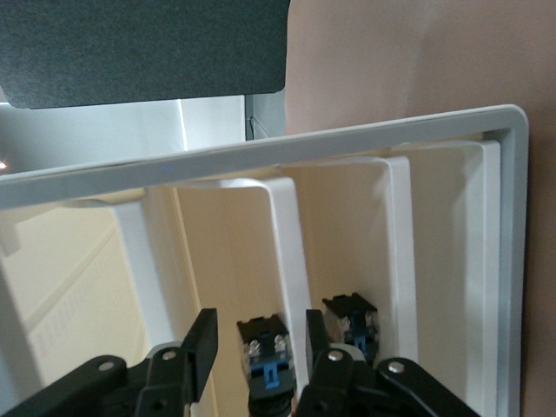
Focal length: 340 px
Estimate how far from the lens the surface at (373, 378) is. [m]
0.111 m
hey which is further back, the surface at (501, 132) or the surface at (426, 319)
The surface at (426, 319)
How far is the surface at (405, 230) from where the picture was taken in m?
0.182 m
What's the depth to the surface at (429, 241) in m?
0.251 m
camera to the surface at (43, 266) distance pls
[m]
0.199 m
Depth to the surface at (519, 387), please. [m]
0.230 m
